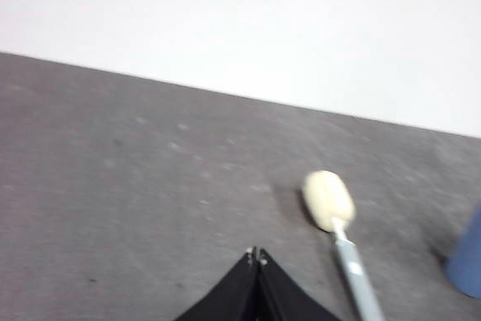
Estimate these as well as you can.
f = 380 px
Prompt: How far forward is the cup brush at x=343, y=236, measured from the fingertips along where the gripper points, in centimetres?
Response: 28.7 centimetres.

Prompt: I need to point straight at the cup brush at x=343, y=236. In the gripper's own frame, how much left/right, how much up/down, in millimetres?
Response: Move 101 millimetres to the right and 138 millimetres down.

